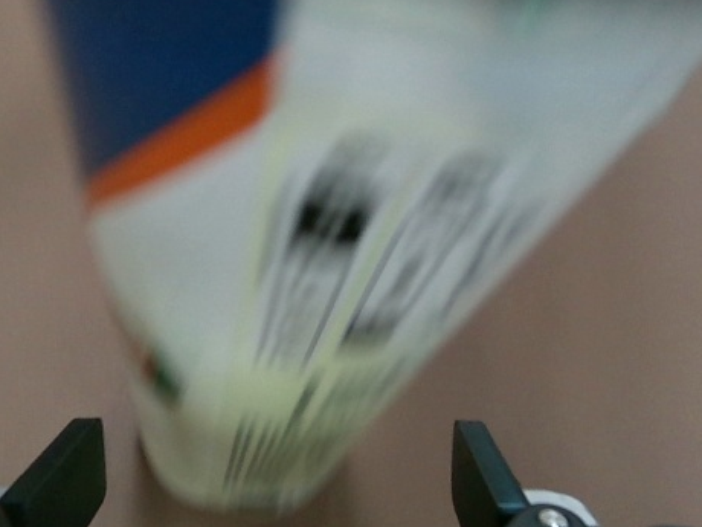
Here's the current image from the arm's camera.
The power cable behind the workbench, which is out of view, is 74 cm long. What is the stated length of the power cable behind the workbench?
The power cable is stated to be 74 cm long.

What's the distance from my viewpoint to the can at 356,196 in cm? Roughly is fine.
8

Between pixel 93,23 and the can at 356,196, what's the distance in cm? Roughly is fine.
4

Now determine: pixel 93,23 or pixel 615,162, which is farther from the camera?
pixel 615,162

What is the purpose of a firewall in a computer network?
A firewall monitors network traffic and blocks connections that its security rules do not permit.

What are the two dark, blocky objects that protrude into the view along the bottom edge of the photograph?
They appear to be the fingers of a gripper.

How far away does pixel 696,153 sit from the point where this was shot in cm? Roughly is fine.
36

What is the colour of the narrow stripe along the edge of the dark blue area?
Orange

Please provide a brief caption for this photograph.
Blurred printed package before a gripper

